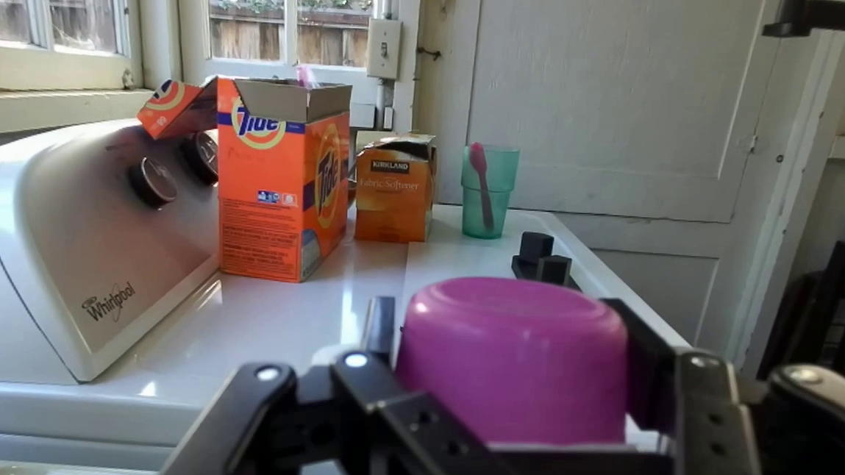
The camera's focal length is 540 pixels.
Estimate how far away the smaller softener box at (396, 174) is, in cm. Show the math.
Actual size ≈ 15.4 cm
Edges: (396, 136), (396, 242)
Apparent size = 242 - 136 = 106 px
Distance = focal length * actual size / apparent size = 540 * 15.4 / 106 = 78.5 cm
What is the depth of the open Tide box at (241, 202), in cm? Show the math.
Actual size ≈ 21.6 cm
Edges: (239, 274), (245, 79)
Apparent size = sqrt((245 - 239)^2 + (274 - 79)^2) = 195 px
Distance = focal length * actual size / apparent size = 540 * 21.6 / 195 = 59.8 cm
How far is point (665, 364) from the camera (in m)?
0.124
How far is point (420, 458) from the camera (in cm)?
8.5
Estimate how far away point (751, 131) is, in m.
1.200
